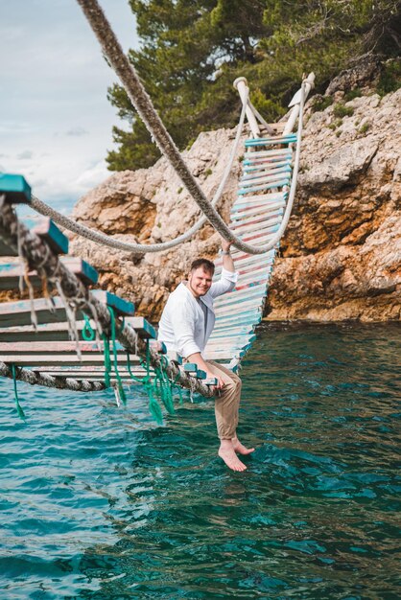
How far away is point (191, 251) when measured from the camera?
12531 mm

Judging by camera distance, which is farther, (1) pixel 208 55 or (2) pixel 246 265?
(1) pixel 208 55

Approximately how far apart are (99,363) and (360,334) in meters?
6.53

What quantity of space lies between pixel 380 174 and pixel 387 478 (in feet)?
25.7

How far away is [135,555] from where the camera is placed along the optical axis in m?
3.45

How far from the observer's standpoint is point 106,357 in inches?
104

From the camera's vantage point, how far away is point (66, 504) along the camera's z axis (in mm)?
4164

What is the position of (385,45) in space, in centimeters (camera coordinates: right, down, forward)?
(430, -593, 1337)

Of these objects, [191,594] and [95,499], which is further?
[95,499]

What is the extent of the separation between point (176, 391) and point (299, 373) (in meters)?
1.65

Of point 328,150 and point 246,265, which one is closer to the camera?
point 246,265

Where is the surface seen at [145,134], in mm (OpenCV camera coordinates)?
(-1844, -5532, 19203)

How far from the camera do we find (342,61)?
13.2 m

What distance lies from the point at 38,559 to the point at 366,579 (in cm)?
189

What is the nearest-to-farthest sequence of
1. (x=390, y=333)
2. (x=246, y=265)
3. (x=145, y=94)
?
(x=145, y=94) < (x=246, y=265) < (x=390, y=333)

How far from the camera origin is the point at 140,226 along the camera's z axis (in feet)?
48.9

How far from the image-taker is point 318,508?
12.9 ft

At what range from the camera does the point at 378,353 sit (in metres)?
8.23

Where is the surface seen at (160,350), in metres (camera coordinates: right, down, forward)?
(-0.24, 0.30, 3.39)

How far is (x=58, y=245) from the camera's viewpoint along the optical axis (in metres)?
2.04

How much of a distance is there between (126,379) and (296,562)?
218 centimetres

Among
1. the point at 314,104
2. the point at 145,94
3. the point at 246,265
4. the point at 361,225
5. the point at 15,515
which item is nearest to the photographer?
the point at 145,94

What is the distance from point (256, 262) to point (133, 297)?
5.63 m
